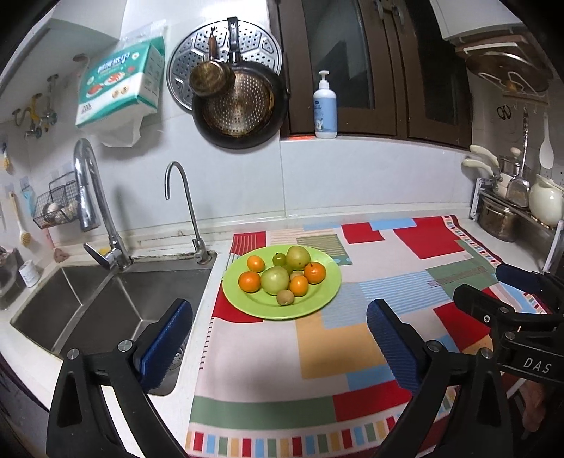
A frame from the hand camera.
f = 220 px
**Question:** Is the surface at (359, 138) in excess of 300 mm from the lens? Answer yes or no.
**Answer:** Yes

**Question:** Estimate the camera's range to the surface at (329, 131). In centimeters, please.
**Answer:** About 49.8 cm

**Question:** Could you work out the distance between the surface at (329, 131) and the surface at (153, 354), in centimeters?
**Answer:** About 56.8 cm

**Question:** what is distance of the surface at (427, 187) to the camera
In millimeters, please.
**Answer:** About 563 mm

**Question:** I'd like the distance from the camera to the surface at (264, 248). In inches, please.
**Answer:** About 19.4 in

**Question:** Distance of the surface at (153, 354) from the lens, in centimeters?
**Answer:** About 6.6 cm

